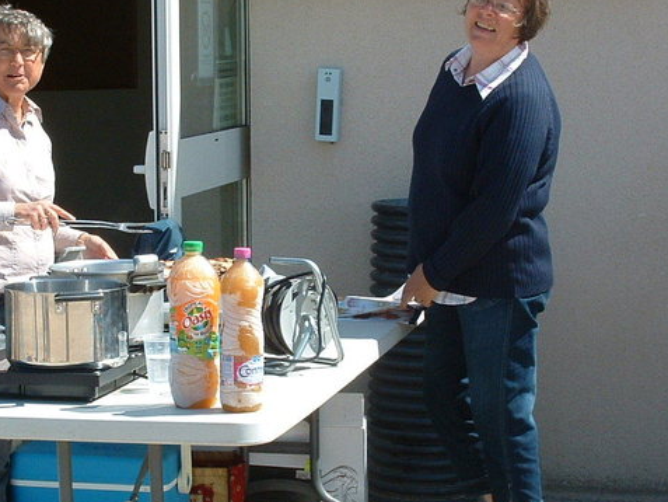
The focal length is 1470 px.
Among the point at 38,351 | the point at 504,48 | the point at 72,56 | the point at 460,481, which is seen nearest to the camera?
the point at 38,351

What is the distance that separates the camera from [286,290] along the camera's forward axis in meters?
3.67

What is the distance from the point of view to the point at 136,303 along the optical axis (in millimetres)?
3649

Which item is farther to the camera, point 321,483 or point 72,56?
point 72,56

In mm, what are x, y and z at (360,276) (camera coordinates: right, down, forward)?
(97, 94, 5363)

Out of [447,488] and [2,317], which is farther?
[447,488]

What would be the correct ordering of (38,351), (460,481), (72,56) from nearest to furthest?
(38,351) → (460,481) → (72,56)

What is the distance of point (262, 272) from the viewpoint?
13.1 feet

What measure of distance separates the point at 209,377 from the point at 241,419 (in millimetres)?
146

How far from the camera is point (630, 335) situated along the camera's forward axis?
519 cm

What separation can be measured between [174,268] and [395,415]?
1993 mm

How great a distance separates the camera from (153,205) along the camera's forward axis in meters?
4.61

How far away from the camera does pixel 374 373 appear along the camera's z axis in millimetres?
5149

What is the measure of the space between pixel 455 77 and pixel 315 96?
1349 mm

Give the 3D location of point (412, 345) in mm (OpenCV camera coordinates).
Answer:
(269, 324, 5057)

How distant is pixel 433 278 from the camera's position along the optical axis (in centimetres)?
397

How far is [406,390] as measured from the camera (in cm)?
504

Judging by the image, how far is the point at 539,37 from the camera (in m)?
5.12

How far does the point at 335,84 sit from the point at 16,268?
1660 mm

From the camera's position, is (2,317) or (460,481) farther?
(460,481)

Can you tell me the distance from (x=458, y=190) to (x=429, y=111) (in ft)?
0.81

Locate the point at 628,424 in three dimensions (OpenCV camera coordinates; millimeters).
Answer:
(1037, 611, 5235)

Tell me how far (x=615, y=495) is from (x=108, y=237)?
290 cm
